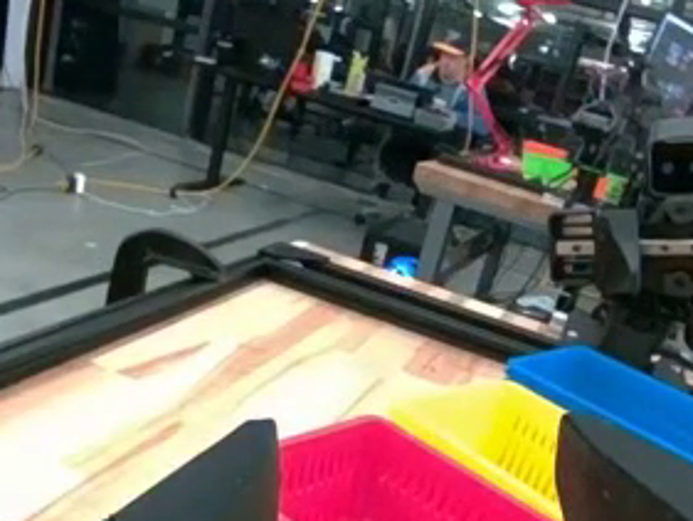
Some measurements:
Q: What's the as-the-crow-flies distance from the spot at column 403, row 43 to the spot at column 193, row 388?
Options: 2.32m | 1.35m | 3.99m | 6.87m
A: 3.99m
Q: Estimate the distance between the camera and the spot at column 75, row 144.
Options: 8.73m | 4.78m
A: 4.78m
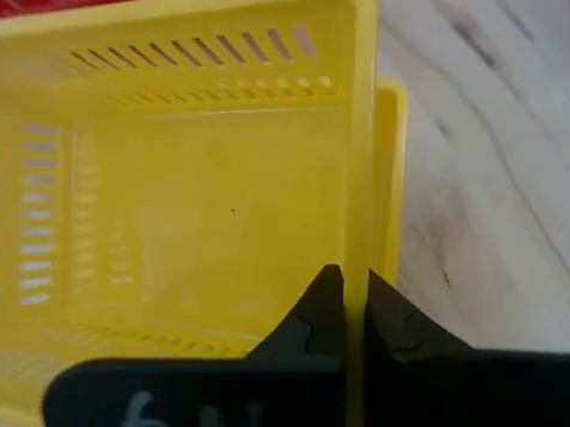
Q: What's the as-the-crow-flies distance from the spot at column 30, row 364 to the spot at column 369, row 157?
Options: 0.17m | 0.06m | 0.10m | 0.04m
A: 0.17m
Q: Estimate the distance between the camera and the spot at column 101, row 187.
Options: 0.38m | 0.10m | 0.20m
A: 0.20m
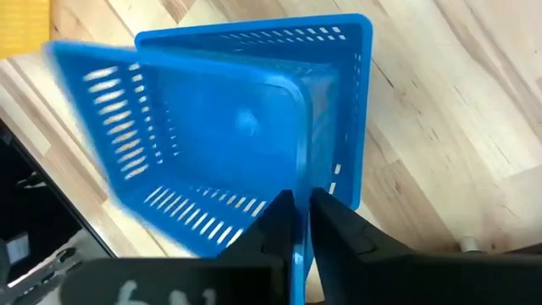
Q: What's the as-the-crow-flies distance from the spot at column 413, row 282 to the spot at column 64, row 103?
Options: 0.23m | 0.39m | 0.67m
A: 0.39m
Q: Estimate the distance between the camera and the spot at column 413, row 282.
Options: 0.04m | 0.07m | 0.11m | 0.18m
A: 0.04m
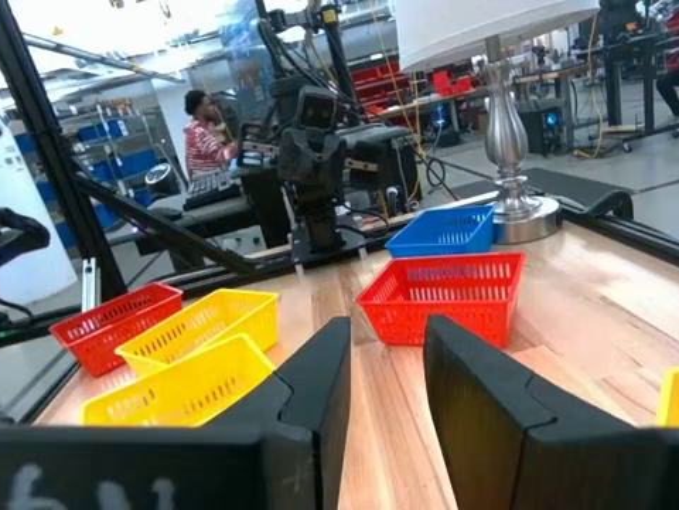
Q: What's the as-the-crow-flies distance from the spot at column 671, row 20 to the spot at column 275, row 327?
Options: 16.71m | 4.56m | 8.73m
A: 4.56m
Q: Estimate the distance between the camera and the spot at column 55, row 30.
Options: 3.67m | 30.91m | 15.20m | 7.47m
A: 3.67m
